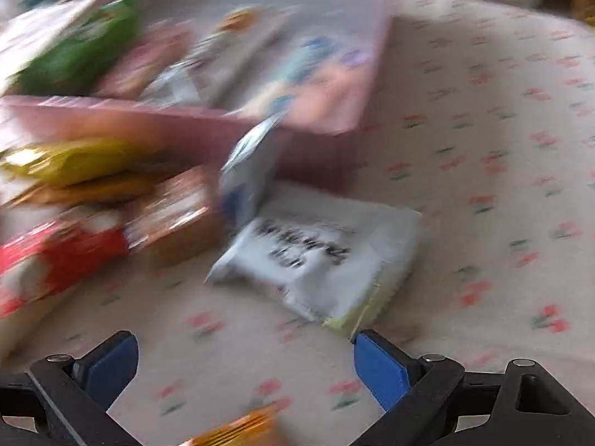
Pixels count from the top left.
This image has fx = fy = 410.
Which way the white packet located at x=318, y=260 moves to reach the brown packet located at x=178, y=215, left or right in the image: left.
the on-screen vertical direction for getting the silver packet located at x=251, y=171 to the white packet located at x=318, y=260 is down
